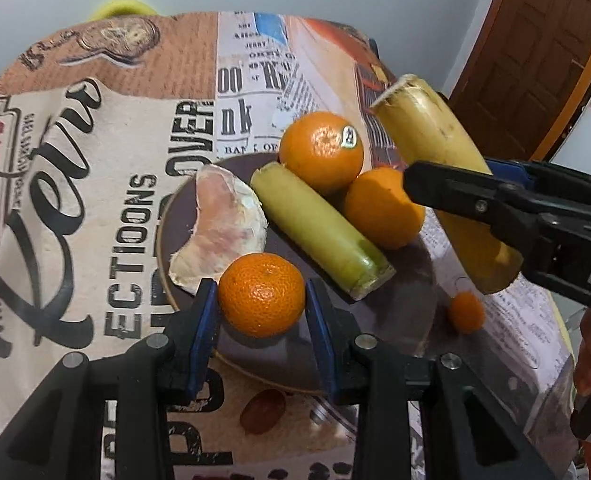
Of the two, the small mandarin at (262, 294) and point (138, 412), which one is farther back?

The small mandarin at (262, 294).

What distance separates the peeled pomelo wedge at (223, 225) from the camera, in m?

Around 0.172 m.

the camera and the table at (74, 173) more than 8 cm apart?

Yep.

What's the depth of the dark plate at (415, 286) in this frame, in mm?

Around 201 mm.

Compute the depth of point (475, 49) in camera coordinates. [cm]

Around 140.9 cm.

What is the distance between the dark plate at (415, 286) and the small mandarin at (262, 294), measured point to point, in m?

Around 0.138 m.

